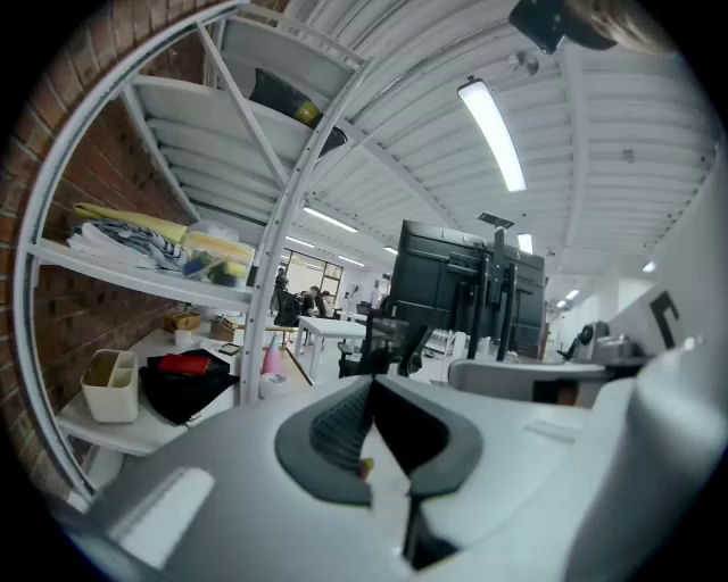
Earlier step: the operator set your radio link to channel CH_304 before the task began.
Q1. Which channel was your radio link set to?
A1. My radio link was set to channel CH_304.

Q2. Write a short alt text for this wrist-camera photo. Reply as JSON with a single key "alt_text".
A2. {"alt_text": "Fisheye view past gripper fingers of a bright workspace with metal shelving, tables and a large screen seen from behind"}

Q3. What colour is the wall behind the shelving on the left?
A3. Reddish-brown

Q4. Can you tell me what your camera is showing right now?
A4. I see an indoor workspace through a fisheye lens, with my gripper in front, a metal shelf holding assorted items on the left, a large black panel on a mount, and people at tables in the background.

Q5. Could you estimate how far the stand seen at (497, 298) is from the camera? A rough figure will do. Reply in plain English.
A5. Around 936 mm.

